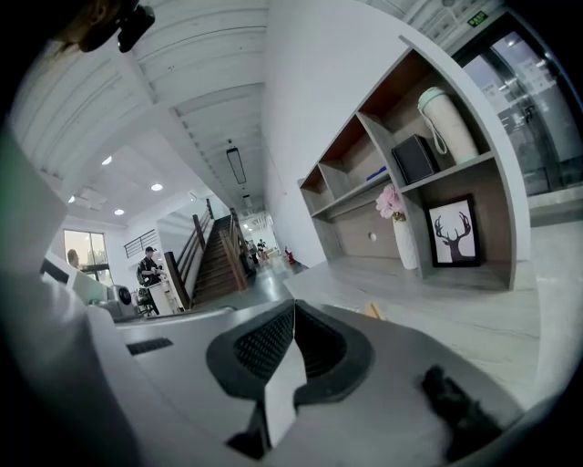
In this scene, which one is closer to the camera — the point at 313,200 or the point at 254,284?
the point at 313,200

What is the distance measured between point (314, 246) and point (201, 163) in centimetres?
247.7

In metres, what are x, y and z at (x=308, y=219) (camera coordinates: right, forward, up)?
(0.145, 1.495, 0.154)

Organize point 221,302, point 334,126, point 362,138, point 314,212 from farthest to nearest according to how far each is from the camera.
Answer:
point 221,302 > point 314,212 > point 334,126 > point 362,138

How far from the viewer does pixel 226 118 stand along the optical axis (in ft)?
5.016

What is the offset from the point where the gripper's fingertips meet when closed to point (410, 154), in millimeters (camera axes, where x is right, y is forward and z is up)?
(316, 167, 265)

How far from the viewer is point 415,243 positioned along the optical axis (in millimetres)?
312

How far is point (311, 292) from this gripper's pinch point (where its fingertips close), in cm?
50.6

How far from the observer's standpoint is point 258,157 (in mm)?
2760

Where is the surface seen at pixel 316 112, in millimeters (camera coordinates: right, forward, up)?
(129, 668, 731)

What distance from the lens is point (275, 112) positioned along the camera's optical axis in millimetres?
1196

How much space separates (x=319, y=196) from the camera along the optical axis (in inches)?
36.67

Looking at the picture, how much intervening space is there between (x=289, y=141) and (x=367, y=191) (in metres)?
1.031

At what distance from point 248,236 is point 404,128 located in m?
4.629

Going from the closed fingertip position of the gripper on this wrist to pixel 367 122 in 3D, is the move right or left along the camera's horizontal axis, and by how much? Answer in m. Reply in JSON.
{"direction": "right", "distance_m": 0.223}

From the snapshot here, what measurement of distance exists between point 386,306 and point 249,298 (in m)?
2.150

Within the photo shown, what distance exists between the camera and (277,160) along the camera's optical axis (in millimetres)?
1748

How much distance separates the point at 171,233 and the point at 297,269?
3.170 meters

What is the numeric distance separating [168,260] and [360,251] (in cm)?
342.8

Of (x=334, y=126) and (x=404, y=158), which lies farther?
(x=334, y=126)

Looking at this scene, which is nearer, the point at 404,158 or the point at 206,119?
the point at 404,158

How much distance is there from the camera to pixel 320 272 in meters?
0.777

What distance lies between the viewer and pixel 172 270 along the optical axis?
7.431 feet

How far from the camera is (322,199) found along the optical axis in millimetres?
931

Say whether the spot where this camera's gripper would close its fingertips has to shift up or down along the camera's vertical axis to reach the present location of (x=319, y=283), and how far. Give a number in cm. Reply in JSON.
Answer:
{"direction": "down", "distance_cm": 18.7}

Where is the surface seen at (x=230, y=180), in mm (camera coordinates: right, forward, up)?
(-1670, 3195, 1365)

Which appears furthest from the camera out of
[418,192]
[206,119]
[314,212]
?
[206,119]
